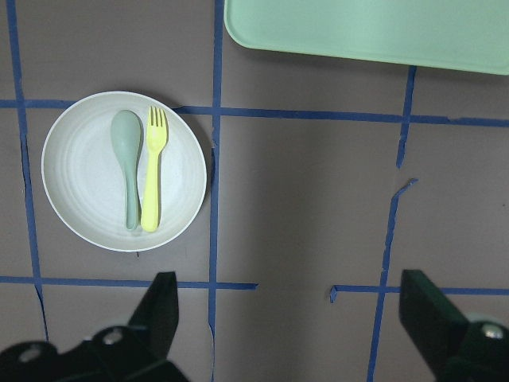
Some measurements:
Trimming one side off the image so that the pale green tray at (462, 35) stays in, which side goes, the left or right? Answer: Left
Going by the picture, should the plate at (82, 174) be shifted right or left to make it less off-centre? Answer: Right
